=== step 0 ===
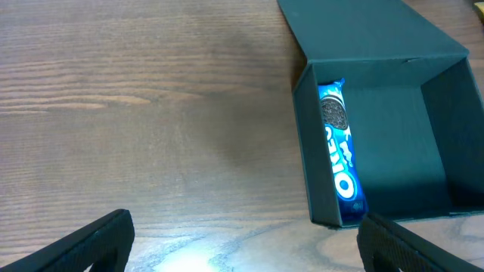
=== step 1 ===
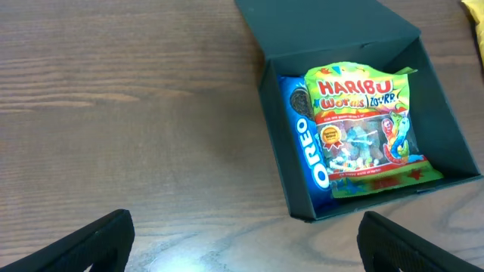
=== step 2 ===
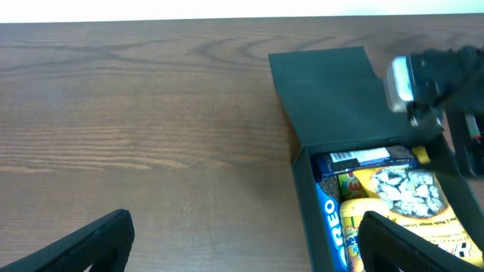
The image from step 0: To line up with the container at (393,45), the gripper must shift right.
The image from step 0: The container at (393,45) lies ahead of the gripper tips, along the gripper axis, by 244 millimeters.
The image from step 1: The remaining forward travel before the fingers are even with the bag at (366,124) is 221 millimeters.
